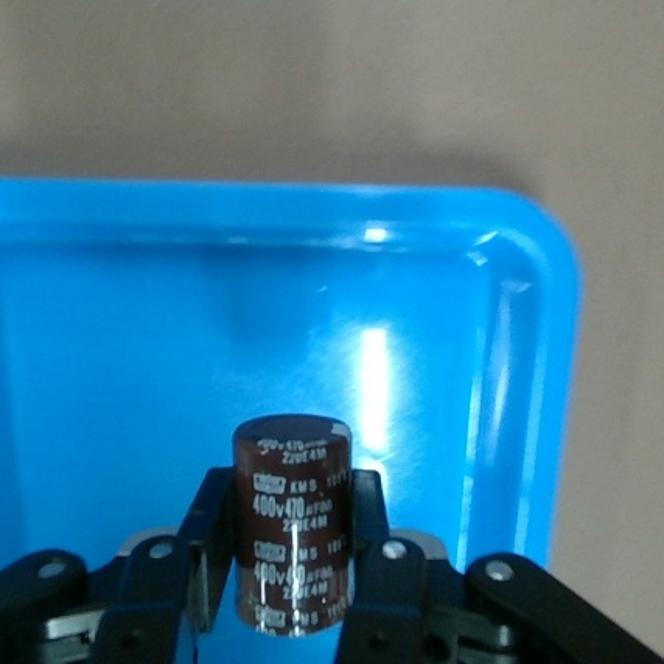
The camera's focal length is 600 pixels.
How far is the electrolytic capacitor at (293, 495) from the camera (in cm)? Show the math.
Physical size ~ 5.1 cm
Opposite edges: (290, 416), (299, 635)
Size in pixels = sqrt((299 - 290)**2 + (635 - 416)**2) = 219 px
Depth = focal length * physical size / size in pixels = 600 * 5.1 / 219 = 14.0 cm
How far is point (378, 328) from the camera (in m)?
0.238
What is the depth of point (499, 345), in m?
0.234
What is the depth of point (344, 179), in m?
0.227
